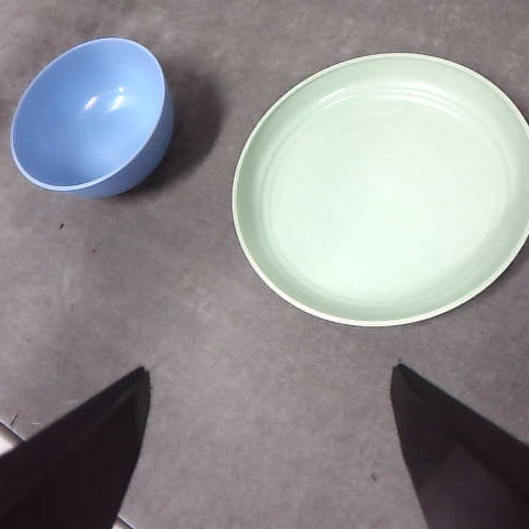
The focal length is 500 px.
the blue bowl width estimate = 129 mm.
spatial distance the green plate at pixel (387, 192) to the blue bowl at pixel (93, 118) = 260 mm.
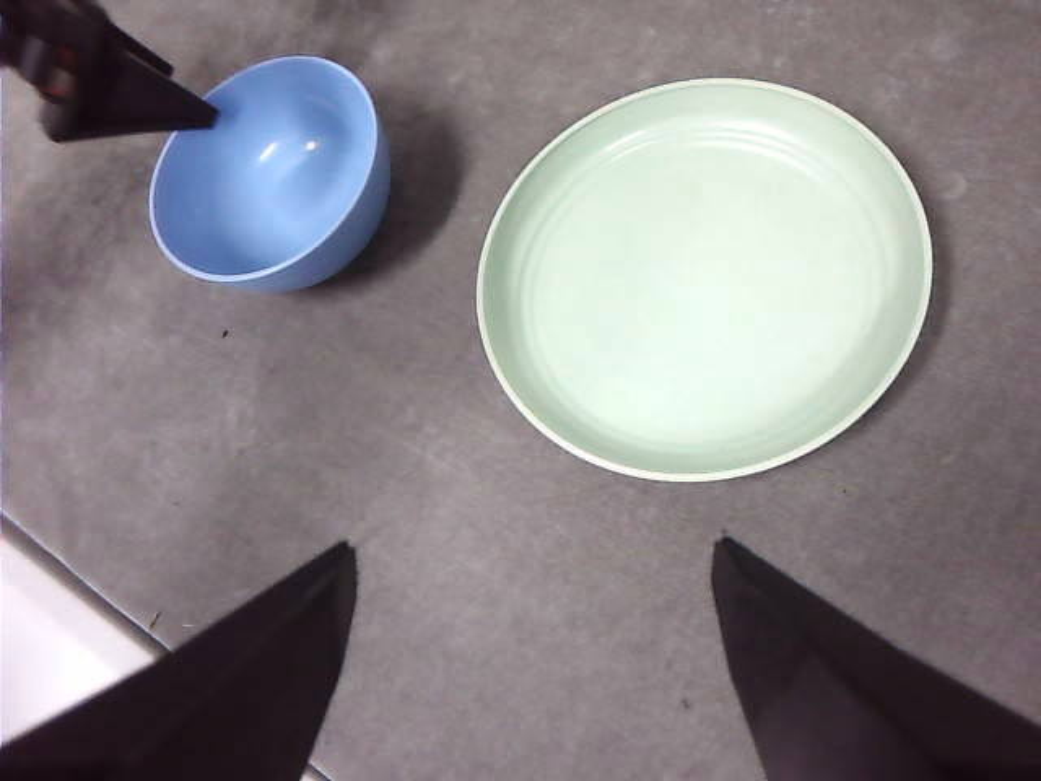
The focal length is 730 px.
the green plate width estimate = 199 mm.
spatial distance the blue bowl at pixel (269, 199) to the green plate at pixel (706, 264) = 254 mm.
